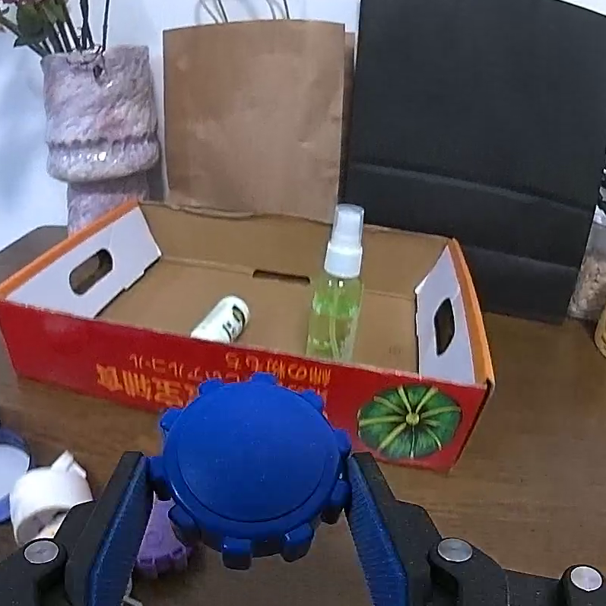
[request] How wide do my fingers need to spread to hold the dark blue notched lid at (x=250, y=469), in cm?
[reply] 4.7 cm.
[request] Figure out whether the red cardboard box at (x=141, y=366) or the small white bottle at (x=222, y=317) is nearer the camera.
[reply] The red cardboard box.
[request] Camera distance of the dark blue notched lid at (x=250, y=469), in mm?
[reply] 111 mm.
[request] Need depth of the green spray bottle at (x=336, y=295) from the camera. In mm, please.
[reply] 283 mm.
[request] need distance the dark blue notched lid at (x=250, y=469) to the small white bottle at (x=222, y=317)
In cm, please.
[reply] 24.5 cm.
